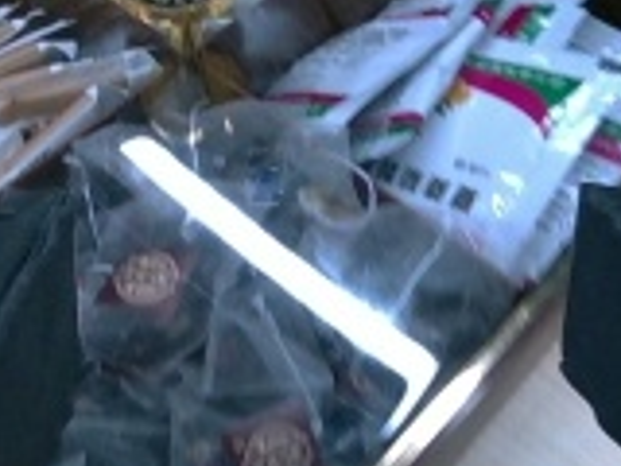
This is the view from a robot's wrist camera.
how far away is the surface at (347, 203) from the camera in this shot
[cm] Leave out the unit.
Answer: 21.7
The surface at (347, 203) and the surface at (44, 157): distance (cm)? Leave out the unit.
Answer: 8.3
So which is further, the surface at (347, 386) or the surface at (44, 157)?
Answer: surface at (44, 157)
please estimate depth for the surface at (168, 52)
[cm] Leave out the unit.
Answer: 24.6
